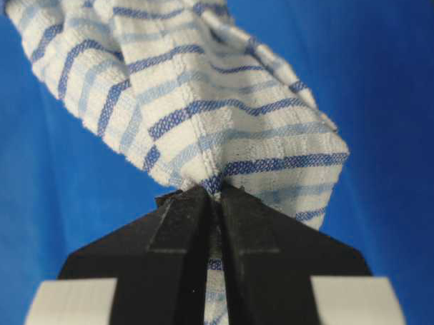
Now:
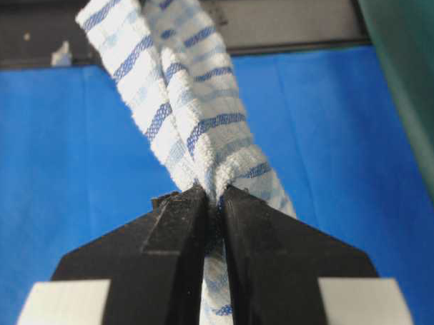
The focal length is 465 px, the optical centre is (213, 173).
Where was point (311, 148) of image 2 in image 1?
[310, 10]
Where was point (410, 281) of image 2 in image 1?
out of view
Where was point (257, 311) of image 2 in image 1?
on the gripper
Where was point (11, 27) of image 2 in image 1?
out of view
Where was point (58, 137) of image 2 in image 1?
[0, 26]
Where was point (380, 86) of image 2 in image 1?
out of view
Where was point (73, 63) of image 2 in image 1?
out of view
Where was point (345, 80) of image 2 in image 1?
out of view
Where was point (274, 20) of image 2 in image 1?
out of view
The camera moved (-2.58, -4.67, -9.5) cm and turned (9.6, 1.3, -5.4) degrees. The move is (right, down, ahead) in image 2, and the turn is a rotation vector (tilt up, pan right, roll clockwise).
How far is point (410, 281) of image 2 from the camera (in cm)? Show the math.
Match in image 1: out of view, so can't triangulate
Depth by eye ≈ 54.0 cm
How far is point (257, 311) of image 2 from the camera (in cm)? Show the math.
Match in image 1: it moves with the camera, so can't triangulate
Depth by eye ≈ 7.9 cm
